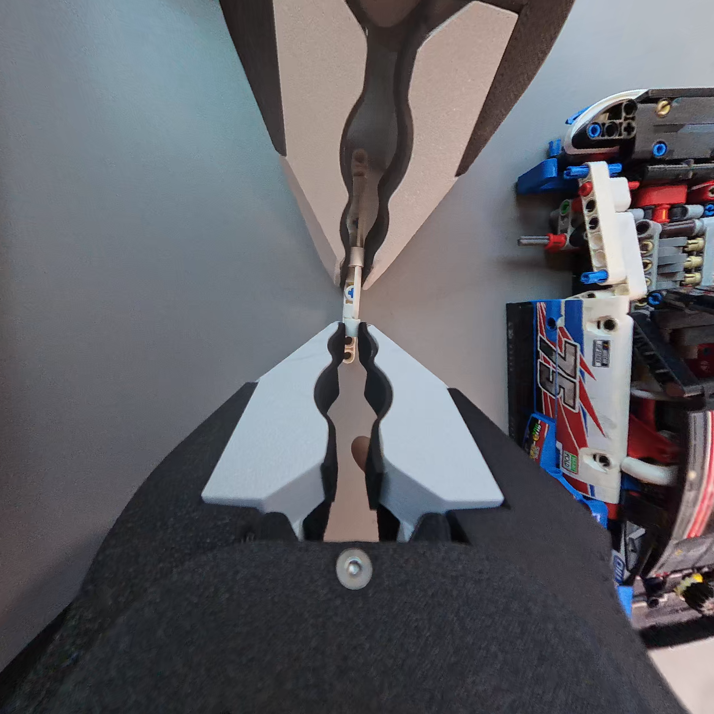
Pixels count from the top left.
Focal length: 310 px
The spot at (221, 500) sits 6 cm from the camera.
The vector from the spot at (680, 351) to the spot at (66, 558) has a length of 33 cm.
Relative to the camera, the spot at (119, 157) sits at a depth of 14 cm.
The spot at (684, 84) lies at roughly 16 cm from the camera.
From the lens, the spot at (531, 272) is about 17 cm away.
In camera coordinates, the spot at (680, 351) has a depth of 14 cm.
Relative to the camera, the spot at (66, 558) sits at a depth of 17 cm.
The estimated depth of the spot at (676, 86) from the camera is 16 cm.
